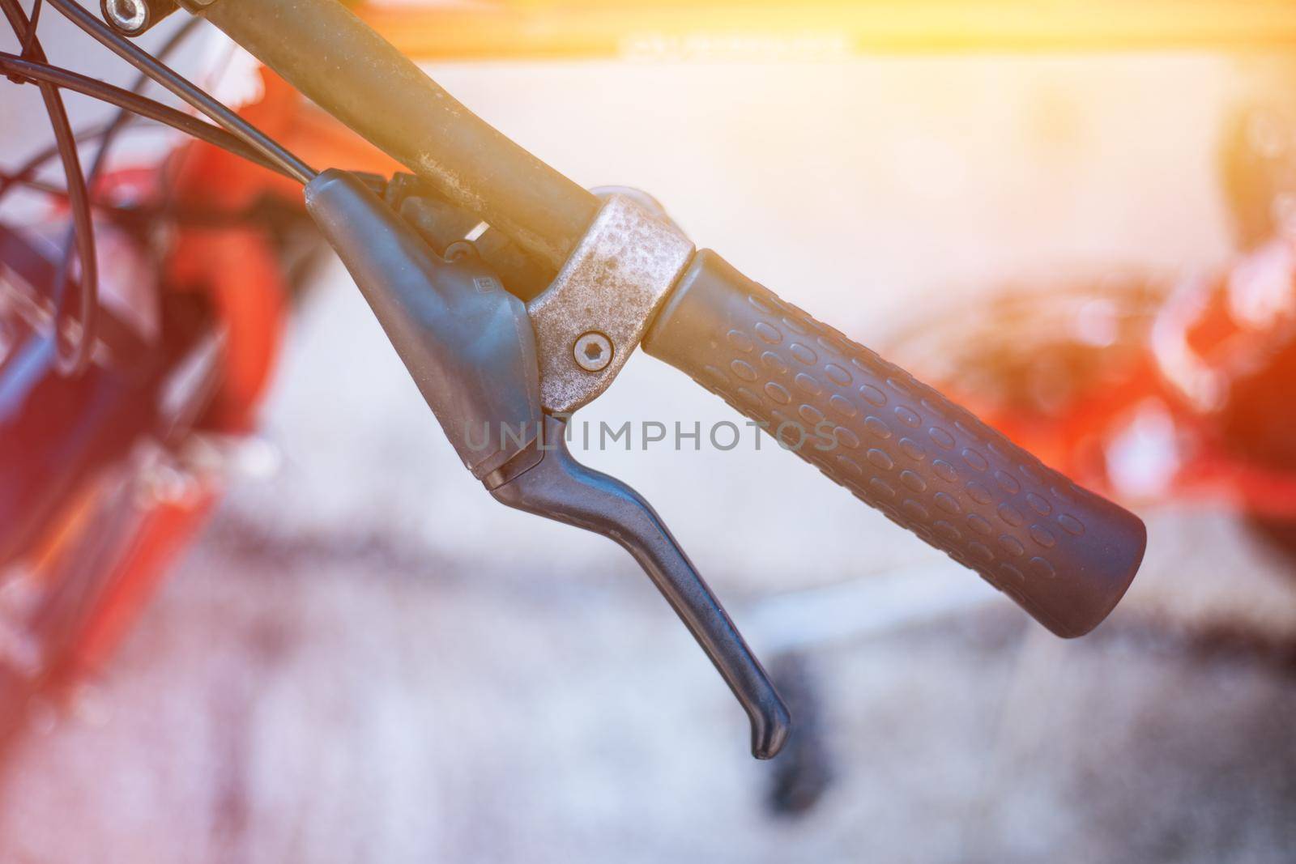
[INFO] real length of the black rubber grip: 13.2 centimeters
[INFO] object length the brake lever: 17.2 centimeters
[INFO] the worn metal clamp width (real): 2.4 centimeters
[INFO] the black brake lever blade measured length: 9.3 centimeters
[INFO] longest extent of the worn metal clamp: 5.2 centimeters
